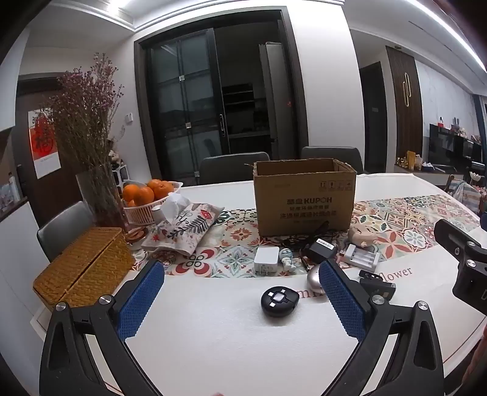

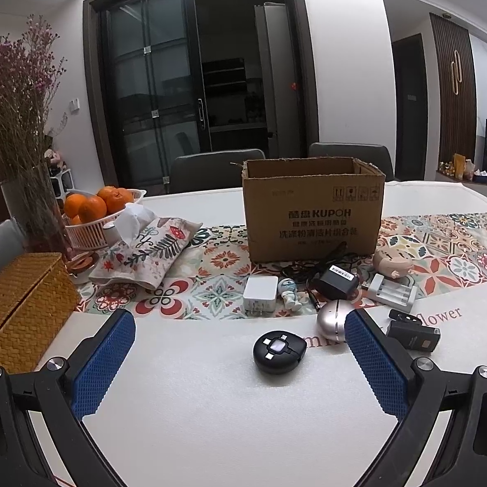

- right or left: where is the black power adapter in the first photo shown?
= right
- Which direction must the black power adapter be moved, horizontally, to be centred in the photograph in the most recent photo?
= left
